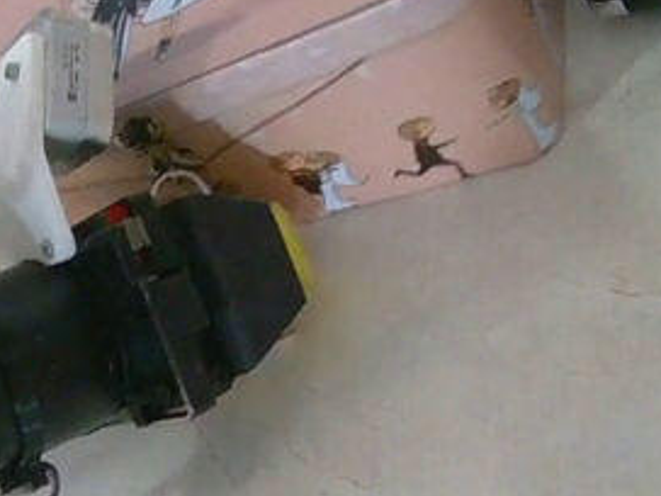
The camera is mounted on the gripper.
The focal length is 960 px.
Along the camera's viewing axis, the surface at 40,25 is 29.0 centimetres out.
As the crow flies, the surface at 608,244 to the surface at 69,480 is 22.6 centimetres.
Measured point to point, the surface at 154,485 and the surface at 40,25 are 17.0 centimetres apart.
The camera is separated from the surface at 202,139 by 33.3 centimetres.
